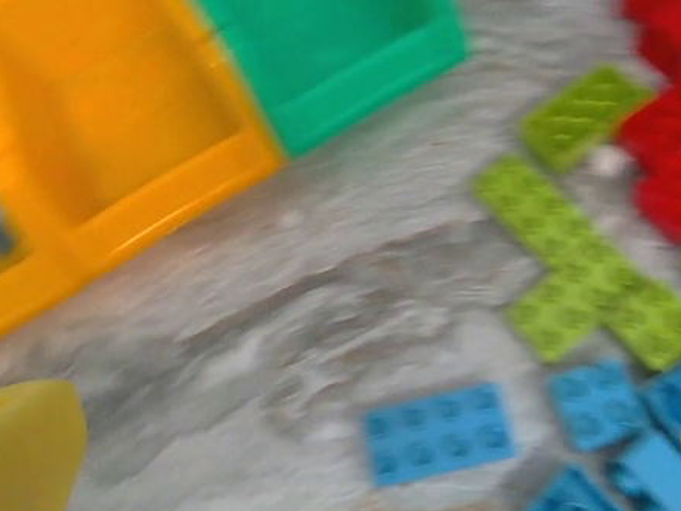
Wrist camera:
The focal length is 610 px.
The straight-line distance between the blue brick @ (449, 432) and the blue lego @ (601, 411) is 6.5 cm.
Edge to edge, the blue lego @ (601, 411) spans 3.4 cm.
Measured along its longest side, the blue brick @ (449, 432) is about 6.1 cm.
